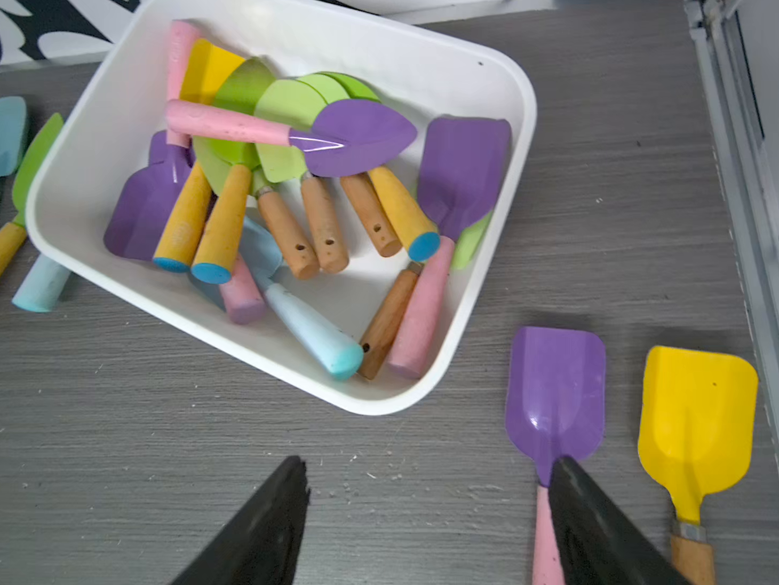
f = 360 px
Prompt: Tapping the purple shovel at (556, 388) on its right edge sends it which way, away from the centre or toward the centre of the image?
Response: Toward the centre.

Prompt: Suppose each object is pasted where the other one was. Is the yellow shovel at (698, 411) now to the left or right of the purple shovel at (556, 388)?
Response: Left.

